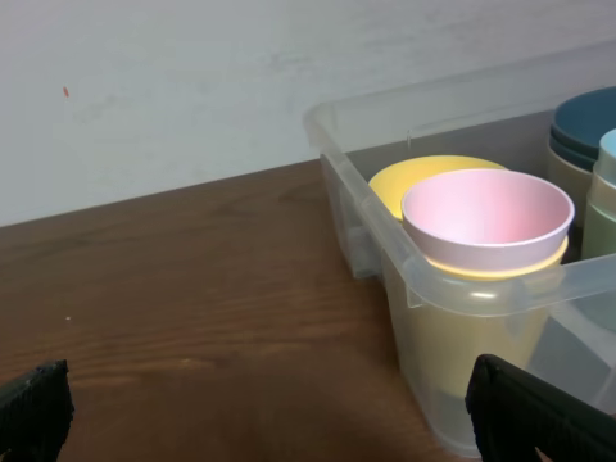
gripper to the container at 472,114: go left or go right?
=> Right
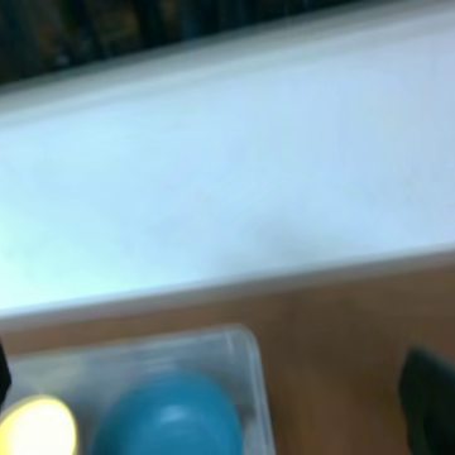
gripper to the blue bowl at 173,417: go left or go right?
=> Left
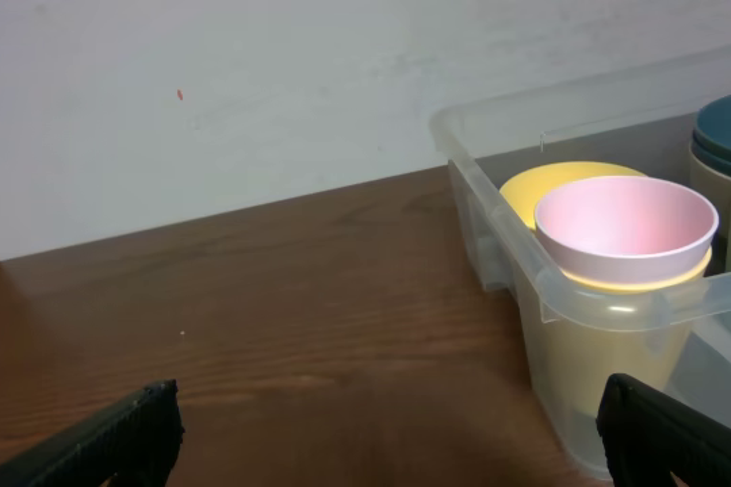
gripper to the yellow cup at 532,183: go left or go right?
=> Right
